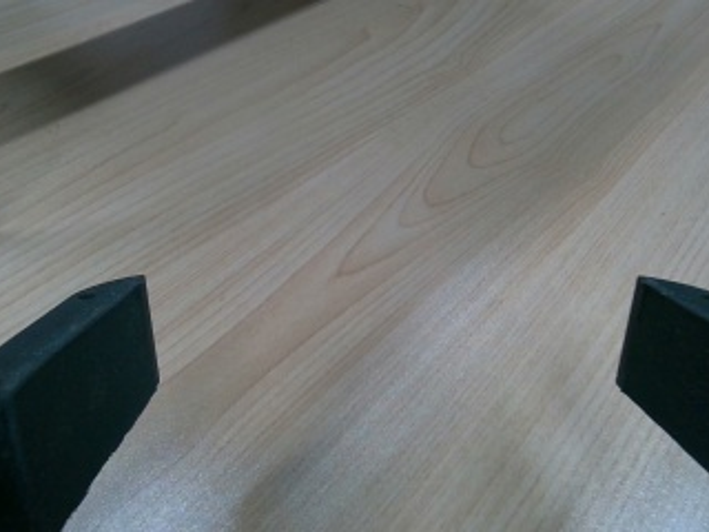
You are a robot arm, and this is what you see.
(1) Tell me the distance from the viewpoint to the surface at (242,333). Report lengths in inches.
Solution: 4.0 in.
(2) Tell me the distance from the viewpoint to the surface at (384,357). Report lengths in inches.
Solution: 3.8 in.
(3) Tell me the distance from the viewpoint to the surface at (348,415). Report lengths in inches.
Solution: 3.5 in.
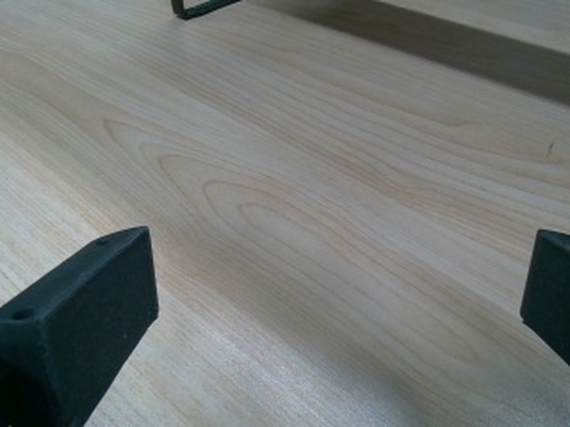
(4) Tell me the distance from the viewpoint to the surface at (43,159). Report lengths in inches.
Solution: 10.3 in.
(5) Tell me the distance from the viewpoint to the surface at (221,24). Report lengths in inches.
Solution: 16.6 in.
(6) Tell me the distance from the viewpoint to the surface at (469,362). Report lengths in inches.
Solution: 6.5 in.
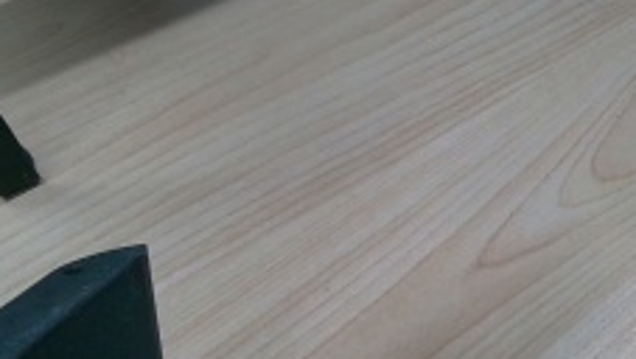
(7) Tell me the distance from the viewpoint to the surface at (194,180). Report lengths in inches.
Solution: 5.4 in.
(8) Tell me the distance from the viewpoint to the surface at (516,23). Report lengths in inches.
Solution: 6.6 in.
(9) Tell me the distance from the viewpoint to the surface at (354,9). Report lengths in inches.
Solution: 7.4 in.
